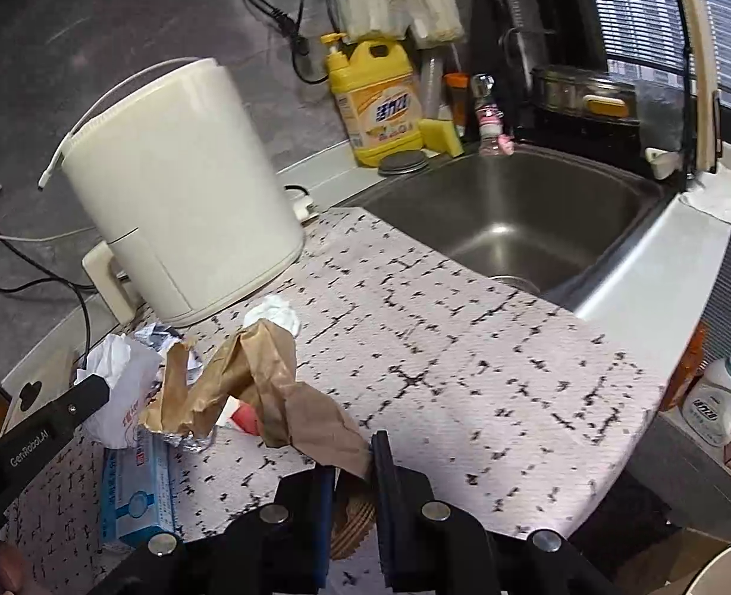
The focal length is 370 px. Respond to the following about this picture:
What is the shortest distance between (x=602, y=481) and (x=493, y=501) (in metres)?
0.068

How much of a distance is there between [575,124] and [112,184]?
0.597 meters

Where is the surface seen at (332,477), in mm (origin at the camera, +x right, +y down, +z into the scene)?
(-8, 47, 87)

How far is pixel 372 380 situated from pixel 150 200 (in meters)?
0.256

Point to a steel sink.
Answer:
(517, 215)

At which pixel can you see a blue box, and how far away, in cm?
(136,489), 20.4 cm

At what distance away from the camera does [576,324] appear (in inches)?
9.22

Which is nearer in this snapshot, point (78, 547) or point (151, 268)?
point (78, 547)

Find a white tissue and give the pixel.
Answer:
(274, 316)

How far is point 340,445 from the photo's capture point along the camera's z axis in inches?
3.82

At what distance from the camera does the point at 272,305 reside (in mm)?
342

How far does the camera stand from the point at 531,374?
0.709ft

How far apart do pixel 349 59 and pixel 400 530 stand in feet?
2.065

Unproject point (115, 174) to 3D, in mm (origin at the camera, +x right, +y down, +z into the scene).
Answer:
(-224, -122, 265)

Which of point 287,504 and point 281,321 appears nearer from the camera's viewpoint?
point 287,504

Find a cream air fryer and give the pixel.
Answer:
(178, 203)

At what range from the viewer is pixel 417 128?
1.950 ft

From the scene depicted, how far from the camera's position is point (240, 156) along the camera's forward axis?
32.5 cm

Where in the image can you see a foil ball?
[195,442]

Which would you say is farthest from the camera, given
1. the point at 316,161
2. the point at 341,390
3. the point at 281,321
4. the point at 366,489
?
the point at 316,161

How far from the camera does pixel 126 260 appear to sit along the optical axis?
1.054 ft

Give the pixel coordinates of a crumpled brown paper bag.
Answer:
(261, 388)

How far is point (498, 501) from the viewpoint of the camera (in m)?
0.165
